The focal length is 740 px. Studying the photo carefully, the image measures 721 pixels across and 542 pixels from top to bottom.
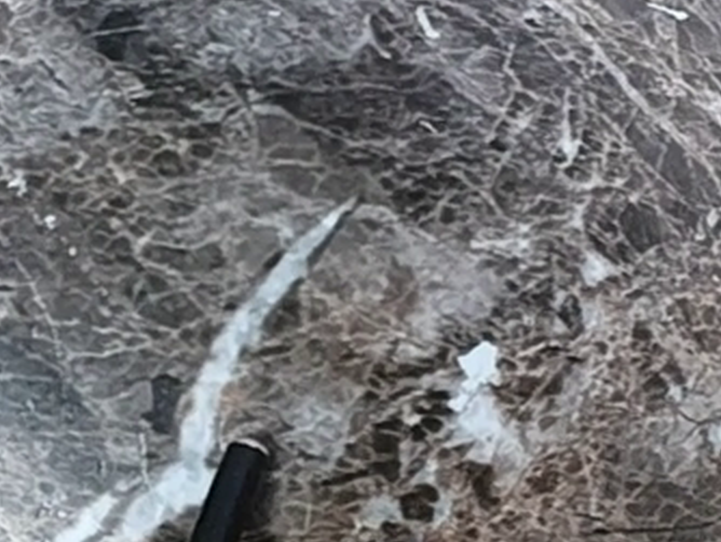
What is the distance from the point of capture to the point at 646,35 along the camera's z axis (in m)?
0.127

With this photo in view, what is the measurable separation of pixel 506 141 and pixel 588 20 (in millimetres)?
31

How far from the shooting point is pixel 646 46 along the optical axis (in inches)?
4.99

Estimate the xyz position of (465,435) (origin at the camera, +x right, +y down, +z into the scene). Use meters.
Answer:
(0.016, 0.024, 0.108)

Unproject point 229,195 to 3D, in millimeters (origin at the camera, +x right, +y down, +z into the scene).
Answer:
(-20, -11, 111)

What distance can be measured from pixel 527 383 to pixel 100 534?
2.64 inches

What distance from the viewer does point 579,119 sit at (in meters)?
0.121

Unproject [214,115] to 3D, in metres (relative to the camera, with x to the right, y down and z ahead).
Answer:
(-0.023, -0.024, 0.113)

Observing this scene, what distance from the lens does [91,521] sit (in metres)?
0.098

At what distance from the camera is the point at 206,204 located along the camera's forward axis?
0.110m

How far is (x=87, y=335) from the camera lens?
0.340ft

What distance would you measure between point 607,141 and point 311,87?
0.051 metres

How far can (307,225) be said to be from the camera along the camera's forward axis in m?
0.112

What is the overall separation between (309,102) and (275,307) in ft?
0.109

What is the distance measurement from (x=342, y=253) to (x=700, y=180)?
0.215 ft

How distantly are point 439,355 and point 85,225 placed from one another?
0.187 feet

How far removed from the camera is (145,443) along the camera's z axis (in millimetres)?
102

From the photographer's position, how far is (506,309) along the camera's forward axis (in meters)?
0.113
